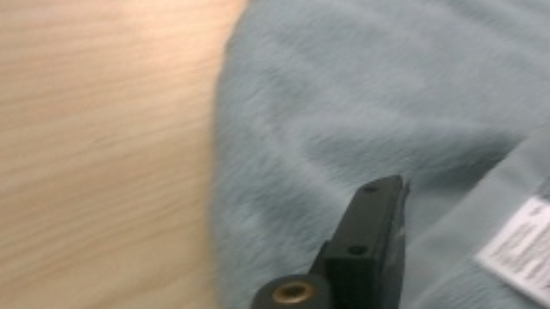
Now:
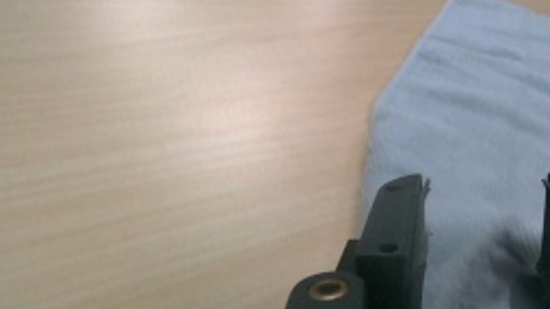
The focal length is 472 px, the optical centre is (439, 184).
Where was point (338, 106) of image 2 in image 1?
out of view
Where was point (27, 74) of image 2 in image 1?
out of view
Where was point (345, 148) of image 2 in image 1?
[220, 31]
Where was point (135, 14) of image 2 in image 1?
out of view
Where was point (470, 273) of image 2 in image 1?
hidden
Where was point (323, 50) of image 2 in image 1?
out of view
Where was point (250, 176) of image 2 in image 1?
[62, 74]
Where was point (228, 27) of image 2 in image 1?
out of view
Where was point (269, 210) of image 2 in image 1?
[89, 125]
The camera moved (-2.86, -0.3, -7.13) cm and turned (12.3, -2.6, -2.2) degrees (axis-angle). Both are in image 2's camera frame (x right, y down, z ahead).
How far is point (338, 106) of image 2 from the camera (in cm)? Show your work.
In image 1: out of view, so can't triangulate
Estimated depth ≈ 33.4 cm
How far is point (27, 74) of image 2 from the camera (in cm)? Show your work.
In image 1: out of view, so can't triangulate
Estimated depth ≈ 26.7 cm
